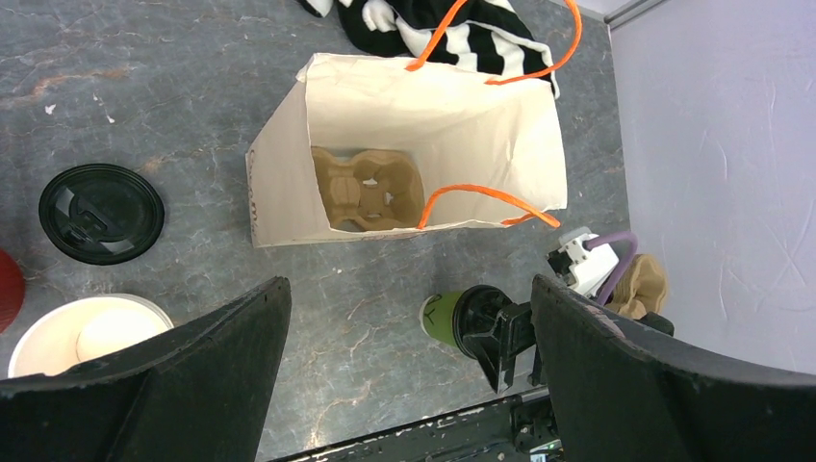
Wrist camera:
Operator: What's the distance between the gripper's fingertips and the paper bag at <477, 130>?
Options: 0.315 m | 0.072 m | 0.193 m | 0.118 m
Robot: 0.315 m
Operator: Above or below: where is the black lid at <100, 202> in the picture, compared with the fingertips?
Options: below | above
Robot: above
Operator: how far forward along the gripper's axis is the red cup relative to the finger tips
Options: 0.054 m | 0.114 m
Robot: 0.114 m
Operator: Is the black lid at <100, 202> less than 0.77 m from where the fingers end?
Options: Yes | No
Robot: Yes
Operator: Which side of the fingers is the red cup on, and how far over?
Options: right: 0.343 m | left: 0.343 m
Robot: left: 0.343 m
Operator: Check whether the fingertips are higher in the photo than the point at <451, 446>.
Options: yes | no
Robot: yes
